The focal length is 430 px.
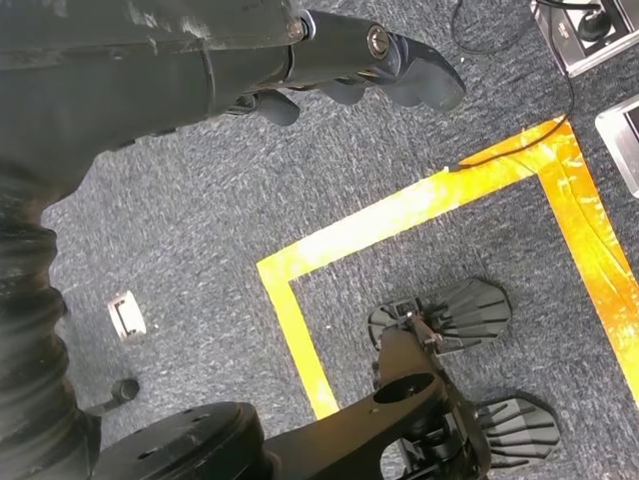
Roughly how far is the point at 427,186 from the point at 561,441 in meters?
0.42

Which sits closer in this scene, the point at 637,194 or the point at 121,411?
the point at 637,194

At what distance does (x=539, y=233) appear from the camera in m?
0.58

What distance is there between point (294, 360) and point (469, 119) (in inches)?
21.10

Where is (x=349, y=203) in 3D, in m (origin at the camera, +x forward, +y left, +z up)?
(0.739, -0.054, 0.063)

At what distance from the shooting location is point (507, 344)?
2.036 ft

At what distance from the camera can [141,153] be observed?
1.01 meters

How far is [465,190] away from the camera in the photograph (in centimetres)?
63.1

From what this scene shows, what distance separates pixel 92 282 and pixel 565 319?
1.10 m

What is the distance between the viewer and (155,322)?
1.05 meters

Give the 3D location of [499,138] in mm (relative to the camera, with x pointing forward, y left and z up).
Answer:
(597, -259, 146)

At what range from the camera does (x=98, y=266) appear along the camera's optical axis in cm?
114.0

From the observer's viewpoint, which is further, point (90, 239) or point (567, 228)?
point (90, 239)

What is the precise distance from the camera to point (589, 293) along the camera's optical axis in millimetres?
556

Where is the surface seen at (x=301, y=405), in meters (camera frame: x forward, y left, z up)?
(0.839, 0.034, -0.319)

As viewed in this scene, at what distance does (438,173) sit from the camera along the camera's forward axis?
651mm

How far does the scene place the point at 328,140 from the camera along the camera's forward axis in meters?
0.75

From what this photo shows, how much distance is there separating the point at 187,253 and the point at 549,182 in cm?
72.6

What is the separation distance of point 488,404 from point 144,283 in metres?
0.80

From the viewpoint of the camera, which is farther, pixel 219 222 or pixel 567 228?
pixel 219 222

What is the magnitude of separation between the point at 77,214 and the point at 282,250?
2.154 ft
